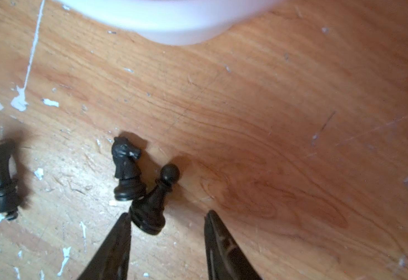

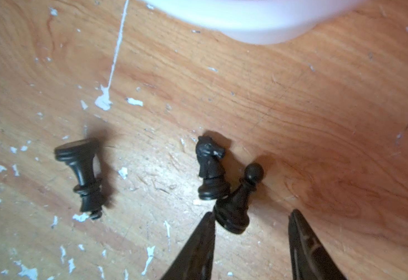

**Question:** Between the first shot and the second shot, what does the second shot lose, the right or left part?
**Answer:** right

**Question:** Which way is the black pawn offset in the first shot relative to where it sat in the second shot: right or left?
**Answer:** left

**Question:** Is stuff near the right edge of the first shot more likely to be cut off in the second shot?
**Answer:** yes

